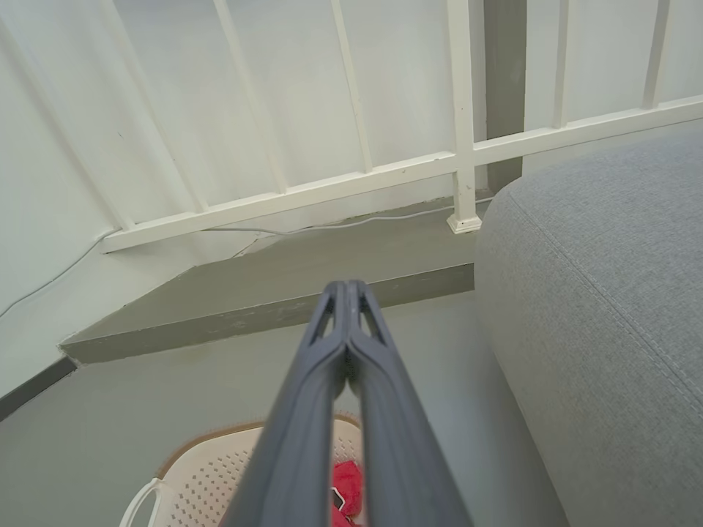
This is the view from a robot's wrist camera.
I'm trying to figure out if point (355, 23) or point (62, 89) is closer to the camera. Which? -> point (62, 89)
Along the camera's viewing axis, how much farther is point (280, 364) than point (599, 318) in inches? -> 17
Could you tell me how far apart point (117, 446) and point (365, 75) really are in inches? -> 37
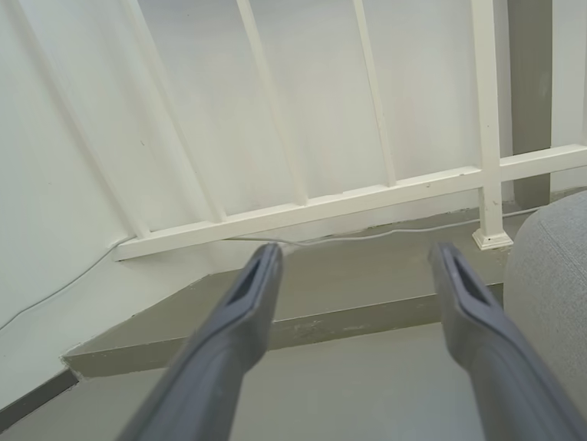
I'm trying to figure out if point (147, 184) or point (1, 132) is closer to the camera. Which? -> point (1, 132)
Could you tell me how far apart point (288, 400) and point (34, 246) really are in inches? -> 23
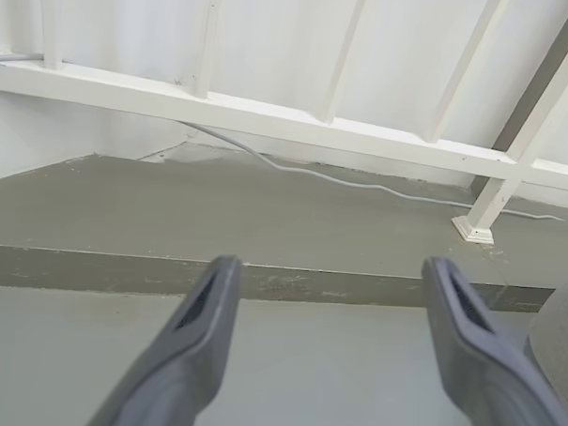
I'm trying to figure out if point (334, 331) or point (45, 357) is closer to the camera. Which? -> point (45, 357)
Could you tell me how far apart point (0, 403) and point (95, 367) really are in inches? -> 4
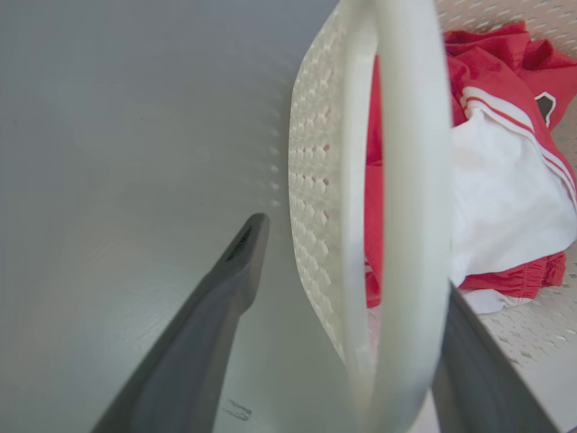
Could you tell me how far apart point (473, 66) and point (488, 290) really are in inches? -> 5
